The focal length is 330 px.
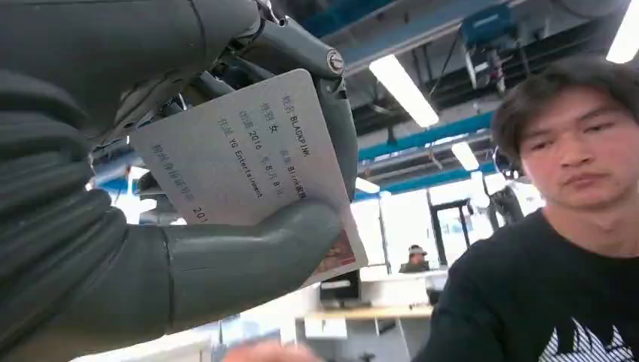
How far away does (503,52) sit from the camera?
1797 mm
